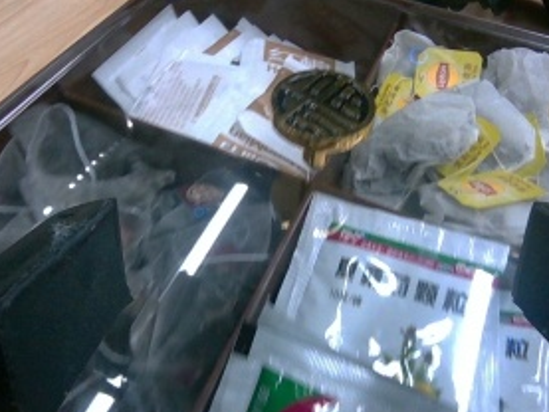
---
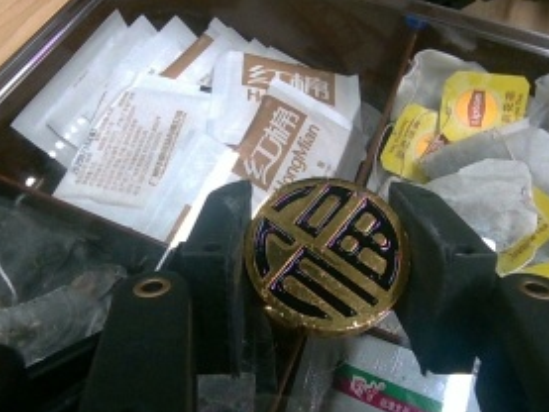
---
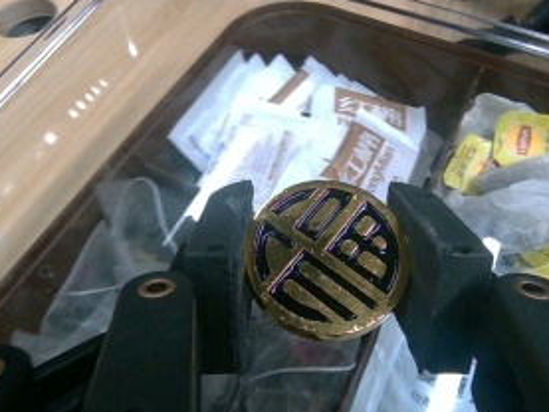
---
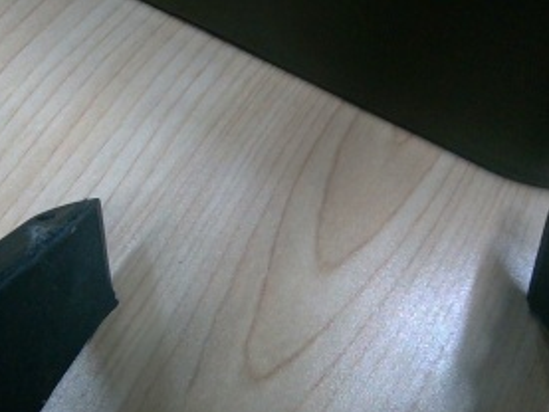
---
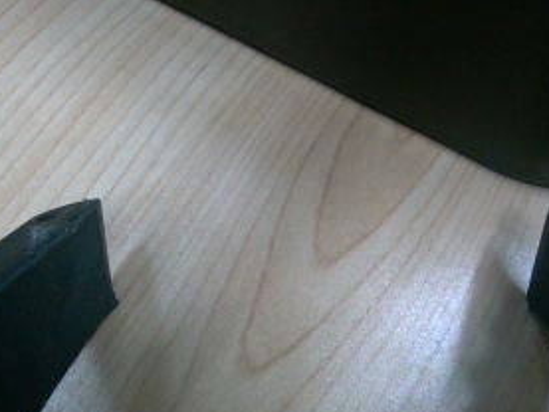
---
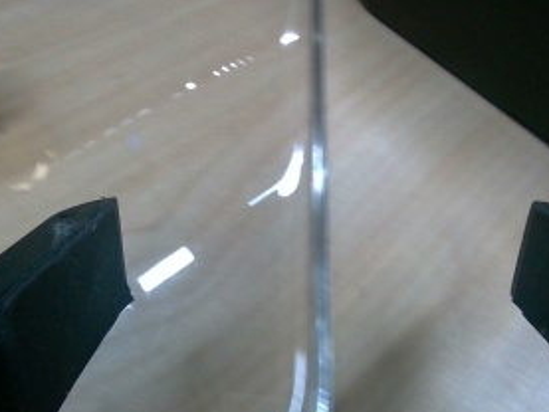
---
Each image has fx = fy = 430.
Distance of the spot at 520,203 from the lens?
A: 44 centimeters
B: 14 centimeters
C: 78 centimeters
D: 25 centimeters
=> B
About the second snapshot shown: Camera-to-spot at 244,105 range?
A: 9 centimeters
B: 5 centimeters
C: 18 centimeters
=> C
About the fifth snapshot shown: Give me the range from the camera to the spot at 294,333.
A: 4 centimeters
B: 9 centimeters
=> B
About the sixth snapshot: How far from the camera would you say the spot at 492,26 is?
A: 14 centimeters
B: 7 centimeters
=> A
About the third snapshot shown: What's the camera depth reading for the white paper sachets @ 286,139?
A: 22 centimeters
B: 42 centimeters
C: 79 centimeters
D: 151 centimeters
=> A
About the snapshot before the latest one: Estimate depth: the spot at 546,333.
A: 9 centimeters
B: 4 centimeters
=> A
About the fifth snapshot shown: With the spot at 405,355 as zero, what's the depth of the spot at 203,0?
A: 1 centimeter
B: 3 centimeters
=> B
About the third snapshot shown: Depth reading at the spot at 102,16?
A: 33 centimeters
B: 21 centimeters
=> A
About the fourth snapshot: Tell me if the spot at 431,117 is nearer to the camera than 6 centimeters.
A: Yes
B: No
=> B
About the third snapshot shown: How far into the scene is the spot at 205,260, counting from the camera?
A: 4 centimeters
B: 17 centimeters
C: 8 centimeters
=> C
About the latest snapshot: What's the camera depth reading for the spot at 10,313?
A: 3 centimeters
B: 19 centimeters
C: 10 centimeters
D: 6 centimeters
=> D
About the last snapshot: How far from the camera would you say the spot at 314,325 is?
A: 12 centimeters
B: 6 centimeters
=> A
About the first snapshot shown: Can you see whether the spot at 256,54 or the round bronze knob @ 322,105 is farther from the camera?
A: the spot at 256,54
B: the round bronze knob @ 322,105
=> A
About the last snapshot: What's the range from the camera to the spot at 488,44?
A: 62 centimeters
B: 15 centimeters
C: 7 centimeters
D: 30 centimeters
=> B
